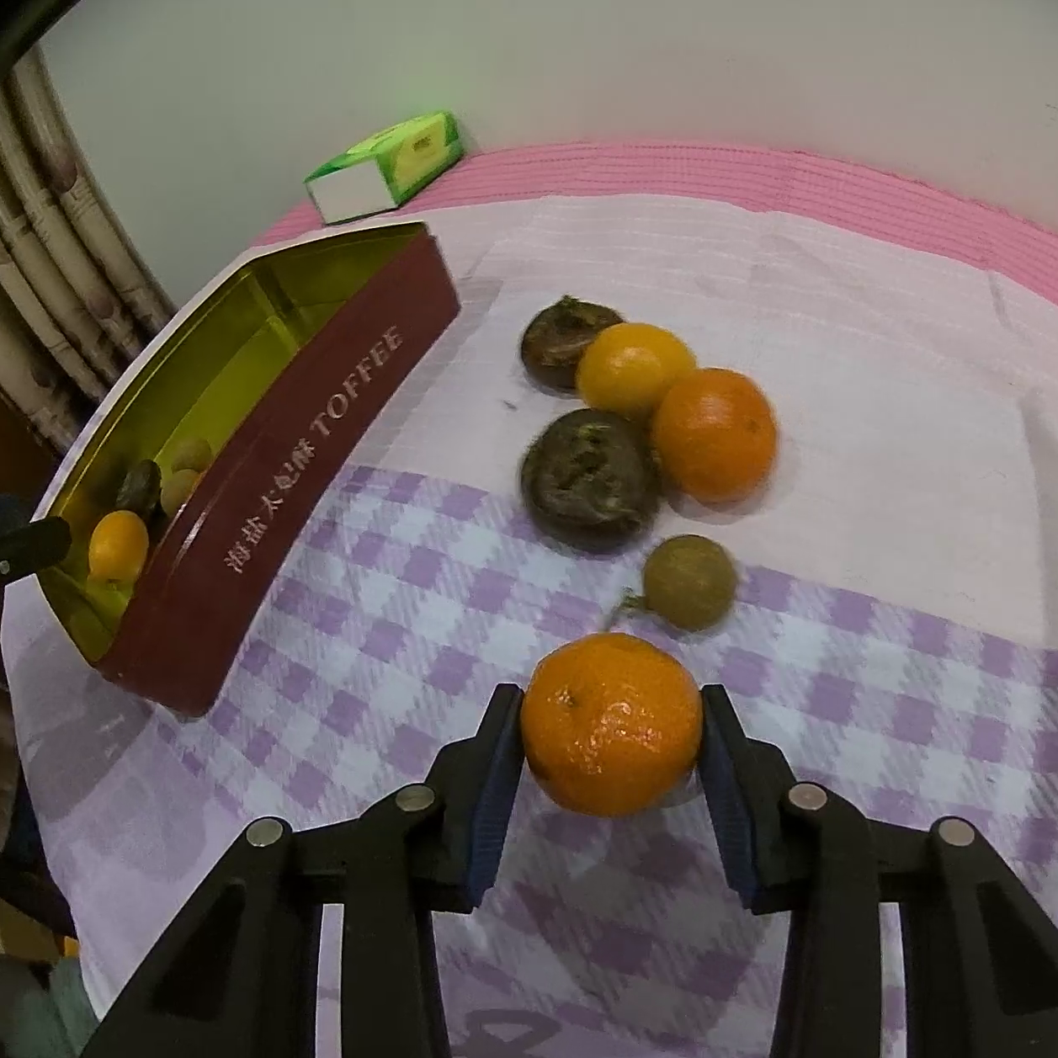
Any idea how wide the orange at (613, 715) is, in inches? Answer: 1.4
between the dark round fruit at (557, 338) and the orange at (613, 715) which is further from camera Answer: dark round fruit
